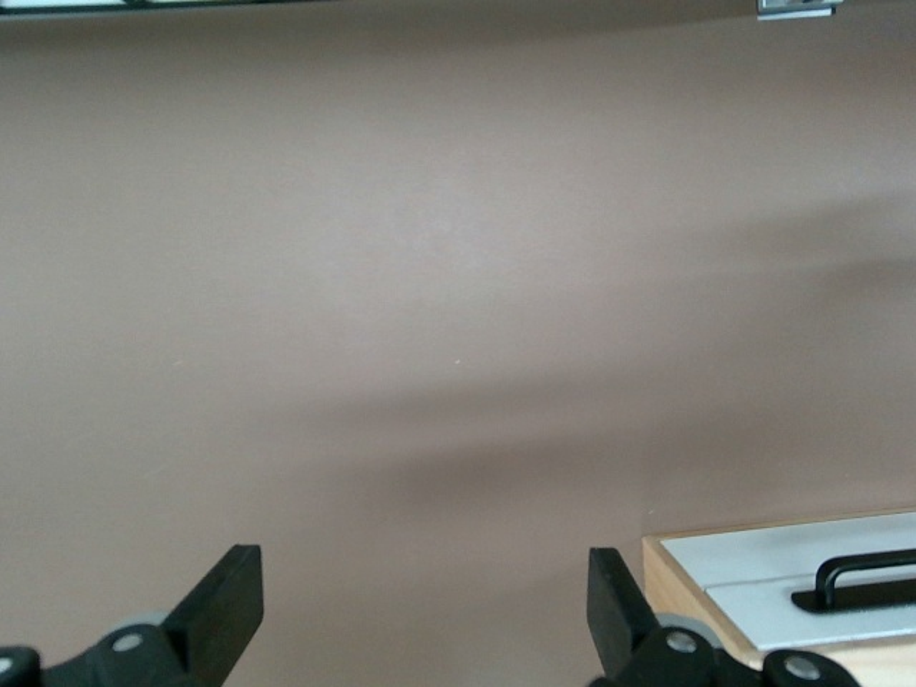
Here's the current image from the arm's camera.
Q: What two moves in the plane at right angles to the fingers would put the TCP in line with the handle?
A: Right 30.3 cm; down 12.9 cm.
